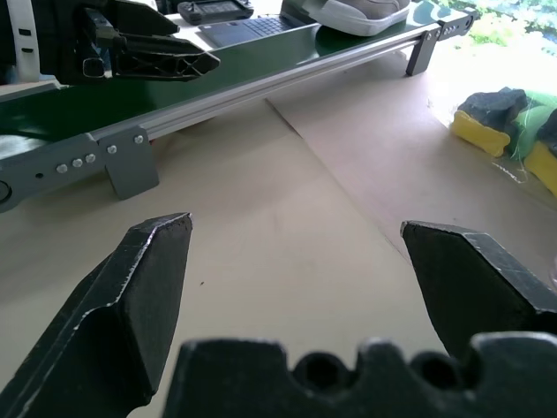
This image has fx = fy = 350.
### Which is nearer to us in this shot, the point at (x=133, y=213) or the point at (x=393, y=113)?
point at (x=133, y=213)

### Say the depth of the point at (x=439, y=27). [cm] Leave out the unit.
49.6

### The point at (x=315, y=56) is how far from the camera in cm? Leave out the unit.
39.0

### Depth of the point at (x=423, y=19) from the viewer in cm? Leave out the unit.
49.8

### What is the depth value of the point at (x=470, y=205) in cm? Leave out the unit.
33.8

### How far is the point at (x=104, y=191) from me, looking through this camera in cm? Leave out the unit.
30.6

